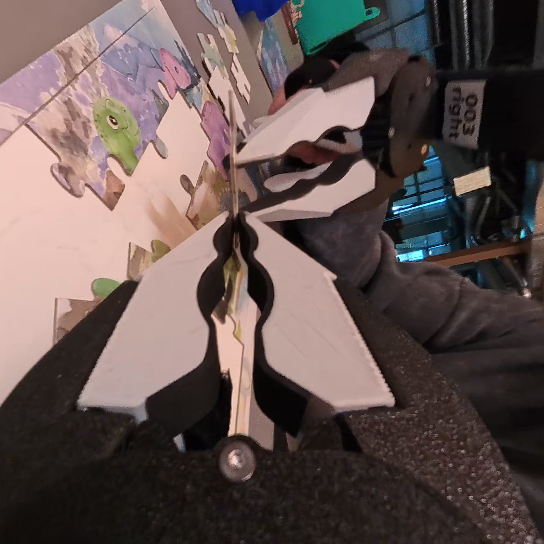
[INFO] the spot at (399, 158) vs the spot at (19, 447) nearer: spot at (19, 447)
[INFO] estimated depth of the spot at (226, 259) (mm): 128
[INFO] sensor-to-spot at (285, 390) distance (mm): 72
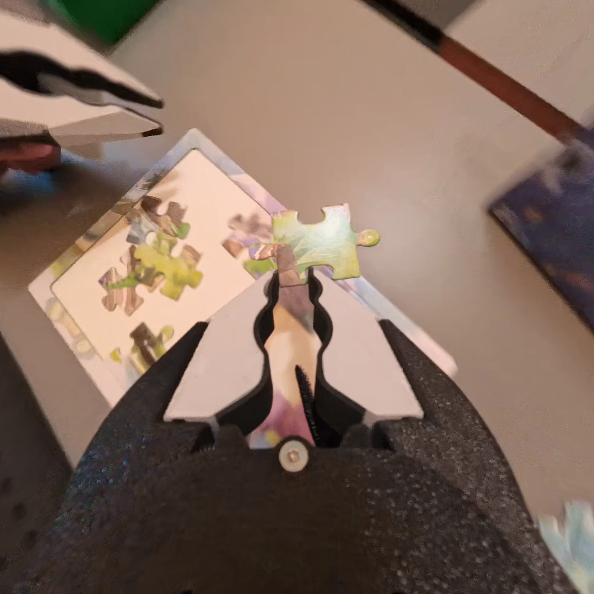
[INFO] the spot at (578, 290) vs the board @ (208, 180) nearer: spot at (578, 290)
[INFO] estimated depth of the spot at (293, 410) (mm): 185
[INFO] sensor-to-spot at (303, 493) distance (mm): 46
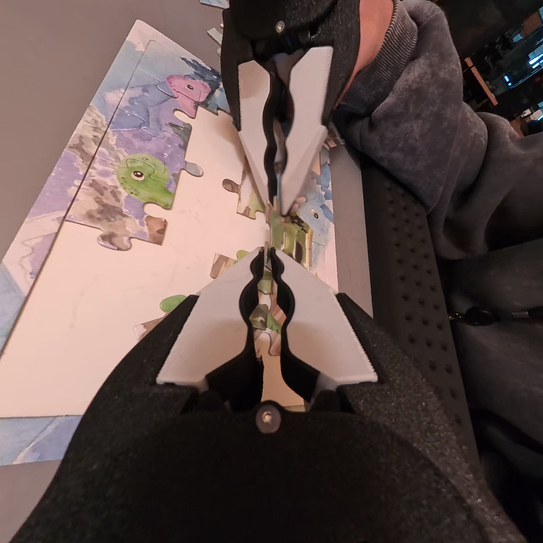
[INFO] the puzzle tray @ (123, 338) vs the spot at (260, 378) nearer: puzzle tray @ (123, 338)
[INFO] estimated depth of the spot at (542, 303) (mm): 302
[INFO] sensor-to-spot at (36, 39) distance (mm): 142
